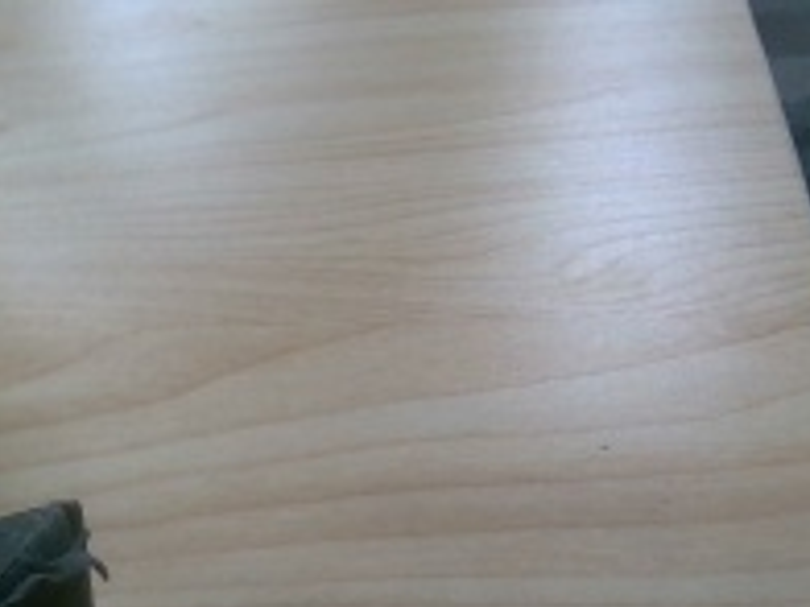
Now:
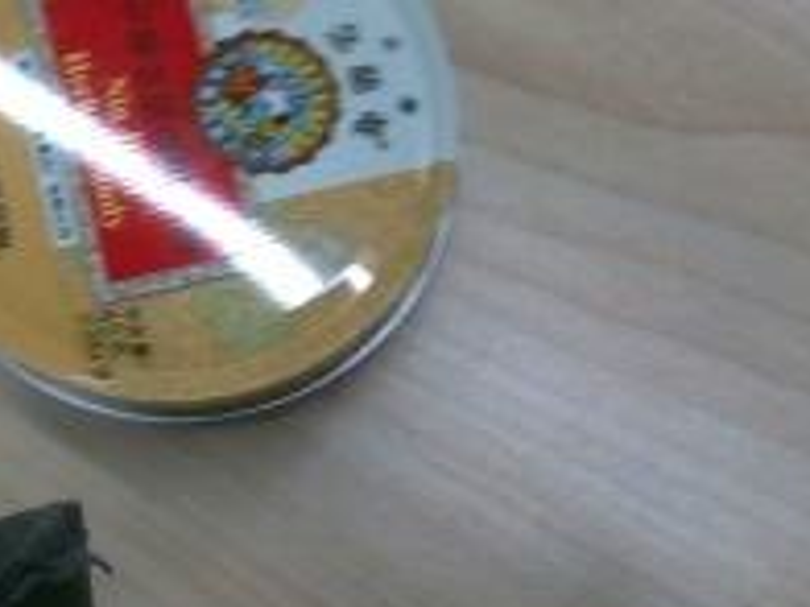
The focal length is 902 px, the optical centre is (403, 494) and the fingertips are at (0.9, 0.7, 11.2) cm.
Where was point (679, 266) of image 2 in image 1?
[193, 470]
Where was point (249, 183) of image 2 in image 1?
out of view
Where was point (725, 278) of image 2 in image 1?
[232, 462]
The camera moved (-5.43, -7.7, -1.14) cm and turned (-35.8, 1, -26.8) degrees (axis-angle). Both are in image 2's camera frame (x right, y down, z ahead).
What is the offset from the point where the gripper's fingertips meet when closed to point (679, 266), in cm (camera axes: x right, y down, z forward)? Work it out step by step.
In image 1: (193, 470)
Lens distortion: small
With the camera's turn undone = (193, 470) rotated by (35.8, -1, 26.8) degrees = (315, -313)
Disparity in y = -313 - 266 = -579 px
Pixels from centre = -313 - 494 = -807 px
Depth = (focal length * move down - pixels from centre * move ahead) / disparity = (902 * (-7.7) - (-807) * (-1.14)) / (-579) = (-6945.4 - 919.98) / (-579) = -7865.38 / (-579) = 13.6 cm
Right of the camera = (x - centre x) * depth / focal length = (679 - 403) * 13.6 / 902 = 4.2 cm
Down from the camera = (y - centre y) * depth / focal length = (266 - 494) * 13.6 / 902 = -3.4 cm
From the fingertips = (right, down, depth) - fingertips = (4.2, -3.4, 13.6) - (0.9, 0.7, 11.2) = (3.3, -4.1, 2.4) cm
If I closed now, would that point be between the fingertips? no
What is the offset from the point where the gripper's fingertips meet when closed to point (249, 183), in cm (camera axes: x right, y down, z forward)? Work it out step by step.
In image 1: out of view, so can't triangulate
Depth ~ 10.8 cm
Right of the camera = (x - centre x) * depth / focal length = (249 - 403) * 10.8 / 902 = -1.8 cm
Down from the camera = (y - centre y) * depth / focal length = (183 - 494) * 10.8 / 902 = -3.7 cm
From the fingertips = (right, down, depth) - fingertips = (-1.8, -3.7, 10.8) - (0.9, 0.7, 11.2) = (-2.7, -4.4, -0.4) cm
If I closed now, would that point be between the fingertips? no
